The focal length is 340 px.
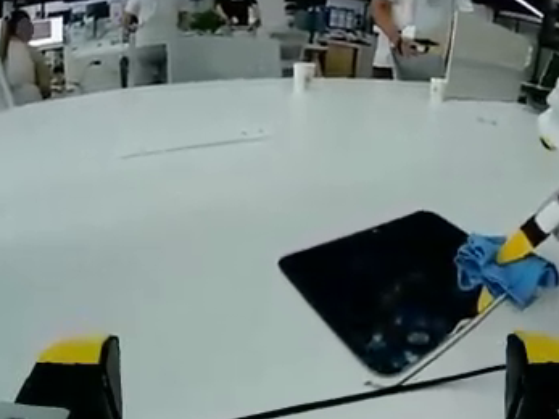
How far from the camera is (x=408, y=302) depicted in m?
0.29

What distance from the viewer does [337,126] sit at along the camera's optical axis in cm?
74.7

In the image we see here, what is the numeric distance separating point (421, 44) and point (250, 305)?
1.65 metres

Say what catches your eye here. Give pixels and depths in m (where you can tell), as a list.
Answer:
- blue cloth [505, 269]: 0.289 m
- black cable [263, 418]
- dark rectangular mirror [389, 287]
- white round table [150, 221]: 0.390 m

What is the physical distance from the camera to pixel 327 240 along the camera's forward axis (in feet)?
1.22

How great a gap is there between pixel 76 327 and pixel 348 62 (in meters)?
4.36

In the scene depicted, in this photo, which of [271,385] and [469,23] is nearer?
[271,385]

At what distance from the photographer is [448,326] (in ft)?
0.85

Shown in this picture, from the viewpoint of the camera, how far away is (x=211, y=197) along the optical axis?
17.58 inches

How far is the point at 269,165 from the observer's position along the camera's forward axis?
0.54m

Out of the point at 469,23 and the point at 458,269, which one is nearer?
the point at 458,269

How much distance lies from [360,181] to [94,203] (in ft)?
1.27

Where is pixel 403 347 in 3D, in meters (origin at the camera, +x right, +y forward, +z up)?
(0.096, 0.243, -0.110)

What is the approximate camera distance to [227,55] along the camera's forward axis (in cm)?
118.3

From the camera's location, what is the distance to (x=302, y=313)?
280mm

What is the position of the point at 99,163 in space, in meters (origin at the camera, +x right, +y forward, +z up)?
(-0.318, 0.536, 0.078)

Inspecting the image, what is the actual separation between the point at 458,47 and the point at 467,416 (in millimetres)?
1317

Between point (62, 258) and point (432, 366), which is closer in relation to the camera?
point (432, 366)
